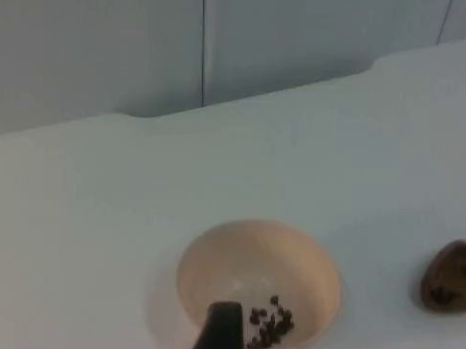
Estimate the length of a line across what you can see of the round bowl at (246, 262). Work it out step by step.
True span ≈ 14.0 cm
Opposite edges: (188, 247), (331, 321)
Span in pixels = √((331 − 188)² + (321 − 247)²) = 161 px
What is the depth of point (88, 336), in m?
0.538
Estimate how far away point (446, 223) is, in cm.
66.0
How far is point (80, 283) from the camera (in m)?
0.581
